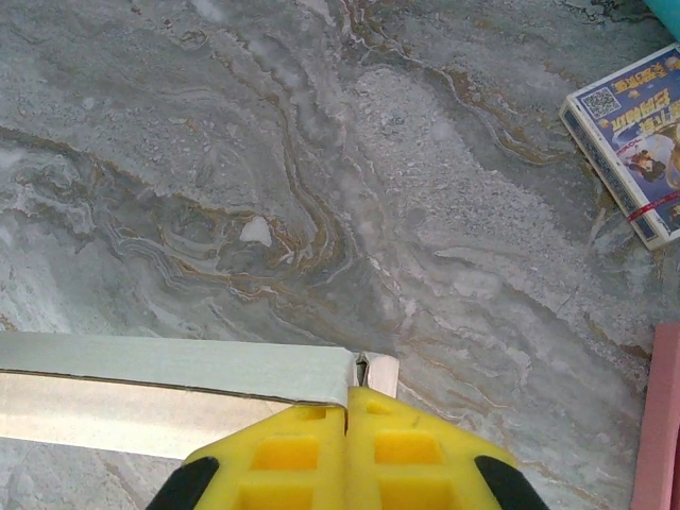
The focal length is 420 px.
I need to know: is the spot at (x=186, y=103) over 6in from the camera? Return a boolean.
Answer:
true
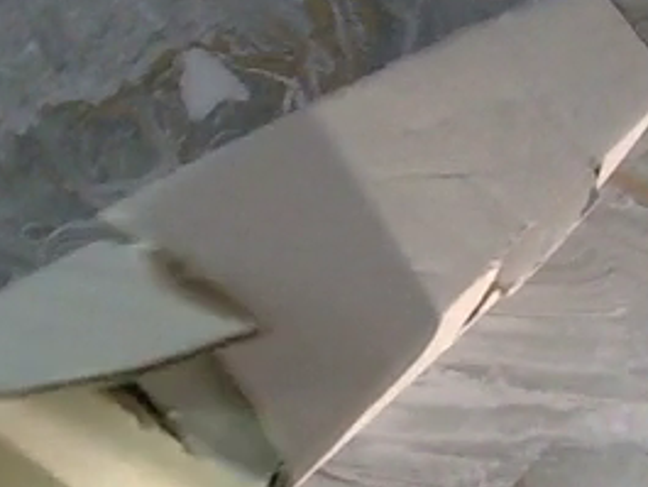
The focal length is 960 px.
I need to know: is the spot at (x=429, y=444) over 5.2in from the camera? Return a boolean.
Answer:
true
